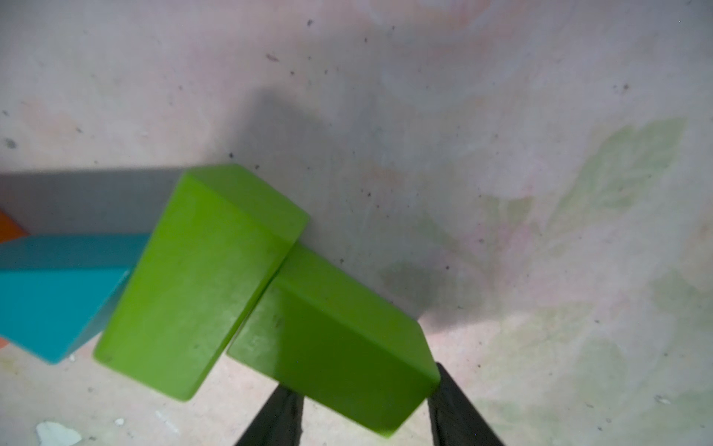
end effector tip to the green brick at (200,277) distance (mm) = 64
